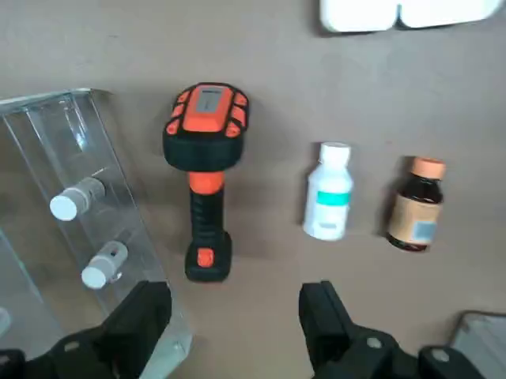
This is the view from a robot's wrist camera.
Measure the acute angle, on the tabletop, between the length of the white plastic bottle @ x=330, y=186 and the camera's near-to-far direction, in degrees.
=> around 1°
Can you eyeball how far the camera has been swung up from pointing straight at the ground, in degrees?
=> around 20°
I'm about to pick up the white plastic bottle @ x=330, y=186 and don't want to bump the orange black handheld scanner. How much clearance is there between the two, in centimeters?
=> around 7.5 cm
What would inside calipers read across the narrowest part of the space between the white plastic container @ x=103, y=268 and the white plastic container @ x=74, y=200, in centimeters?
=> around 5.4 cm
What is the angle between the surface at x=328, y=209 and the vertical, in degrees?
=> around 80°
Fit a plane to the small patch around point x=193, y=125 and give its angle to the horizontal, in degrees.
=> around 47°
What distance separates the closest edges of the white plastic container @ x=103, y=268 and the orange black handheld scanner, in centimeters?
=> around 9.4 cm
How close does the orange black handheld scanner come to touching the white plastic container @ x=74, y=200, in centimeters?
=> around 10.7 cm
